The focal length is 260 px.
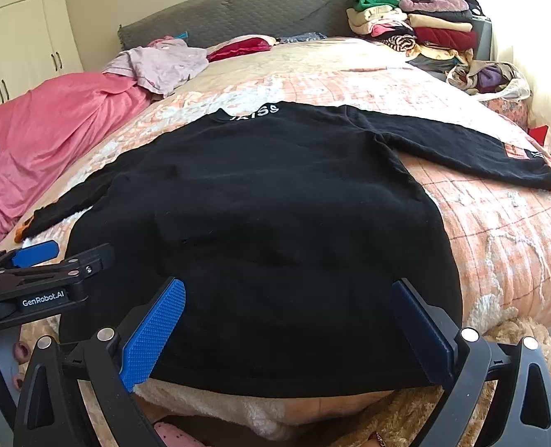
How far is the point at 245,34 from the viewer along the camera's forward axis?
165.9cm

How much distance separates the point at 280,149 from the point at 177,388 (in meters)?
0.319

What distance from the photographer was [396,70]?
2.079 ft

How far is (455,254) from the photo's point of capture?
18.4 centimetres

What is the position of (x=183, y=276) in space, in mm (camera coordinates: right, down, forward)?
(-83, 49, 218)

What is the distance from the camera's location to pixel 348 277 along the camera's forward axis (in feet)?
0.628

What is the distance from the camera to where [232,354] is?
17.9cm

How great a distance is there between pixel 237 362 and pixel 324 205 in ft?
0.511

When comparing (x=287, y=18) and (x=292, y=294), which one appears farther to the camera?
(x=287, y=18)

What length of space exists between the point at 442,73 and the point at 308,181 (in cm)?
172.1

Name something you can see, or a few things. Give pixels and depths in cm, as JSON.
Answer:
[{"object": "grey headboard", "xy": [240, 9], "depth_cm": 152.9}]

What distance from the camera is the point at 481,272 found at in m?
0.169

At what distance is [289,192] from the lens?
0.254m

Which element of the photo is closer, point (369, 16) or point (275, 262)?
point (275, 262)

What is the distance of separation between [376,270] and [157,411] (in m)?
0.283

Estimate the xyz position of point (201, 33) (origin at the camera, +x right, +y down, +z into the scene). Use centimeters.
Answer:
(-65.5, -159.6, 165.0)

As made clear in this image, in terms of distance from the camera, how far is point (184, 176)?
321mm

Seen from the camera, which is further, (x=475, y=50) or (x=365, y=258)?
(x=475, y=50)
